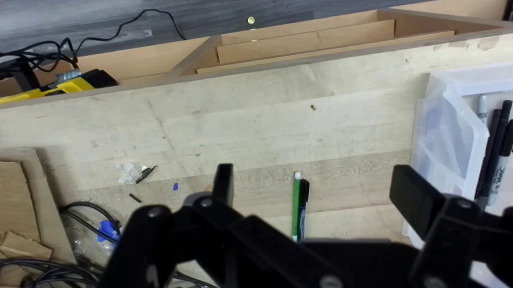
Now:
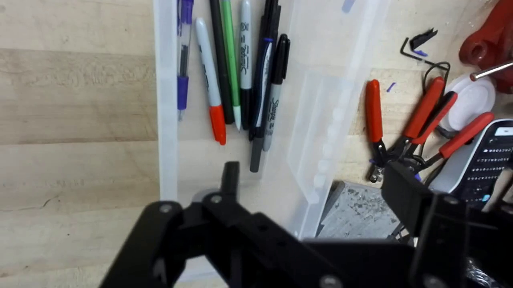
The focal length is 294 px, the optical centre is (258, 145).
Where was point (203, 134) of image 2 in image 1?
hidden
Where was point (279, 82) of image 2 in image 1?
[507, 155]
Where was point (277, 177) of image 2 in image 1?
hidden
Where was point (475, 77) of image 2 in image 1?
out of view
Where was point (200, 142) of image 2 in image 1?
hidden
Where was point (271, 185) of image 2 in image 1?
hidden
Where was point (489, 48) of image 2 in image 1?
out of view
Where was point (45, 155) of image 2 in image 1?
[327, 217]
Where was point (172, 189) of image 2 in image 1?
hidden
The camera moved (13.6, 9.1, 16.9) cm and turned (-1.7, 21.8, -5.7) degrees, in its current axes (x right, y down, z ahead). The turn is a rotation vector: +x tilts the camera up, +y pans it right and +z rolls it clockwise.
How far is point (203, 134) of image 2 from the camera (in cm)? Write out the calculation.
In image 1: hidden, so can't triangulate
Estimated depth ≈ 33.3 cm
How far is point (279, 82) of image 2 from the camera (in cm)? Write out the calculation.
In image 1: (507, 155)
Lens distortion: small
With the camera's turn undone = (507, 155) rotated by (1.7, -21.8, 5.7) degrees = (355, 160)
Shift in y = 160 - 82 = 78 px
Pixels from centre = 160 - 145 = 15 px
Depth = (focal length × move down - pixels from centre × move ahead) / shift = (294 × 9.1 - 15 × 16.9) / 78 = (2675.4 - 253.5) / 78 = 2421.9 / 78 = 31.1 cm
